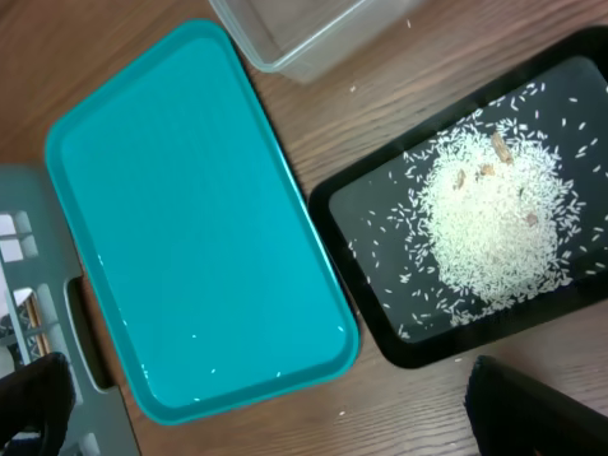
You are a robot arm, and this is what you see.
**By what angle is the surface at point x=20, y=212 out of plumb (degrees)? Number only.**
5

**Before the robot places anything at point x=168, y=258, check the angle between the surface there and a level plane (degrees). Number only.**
0

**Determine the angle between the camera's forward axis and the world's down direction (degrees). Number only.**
18

